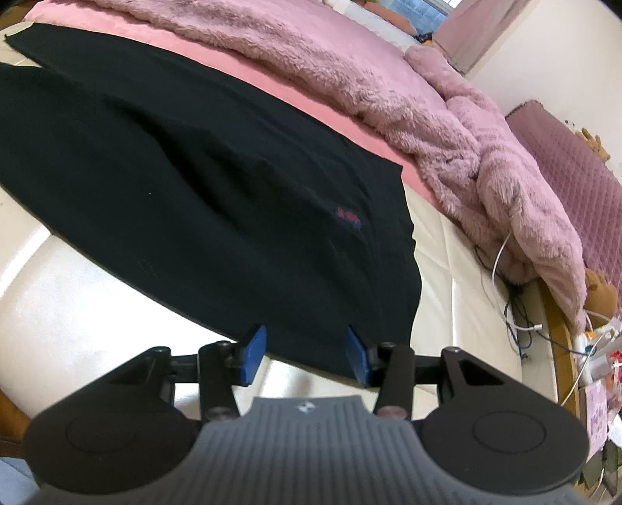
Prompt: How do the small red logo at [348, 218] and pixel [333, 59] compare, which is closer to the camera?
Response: The small red logo at [348, 218].

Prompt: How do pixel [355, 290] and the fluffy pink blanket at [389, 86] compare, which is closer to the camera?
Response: Pixel [355, 290].

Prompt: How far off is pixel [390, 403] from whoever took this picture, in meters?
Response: ~0.061 m.

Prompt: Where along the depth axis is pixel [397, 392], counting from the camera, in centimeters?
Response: ~6.6 cm.

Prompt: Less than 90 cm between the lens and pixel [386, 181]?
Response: Yes.

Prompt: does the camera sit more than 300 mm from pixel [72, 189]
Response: No.

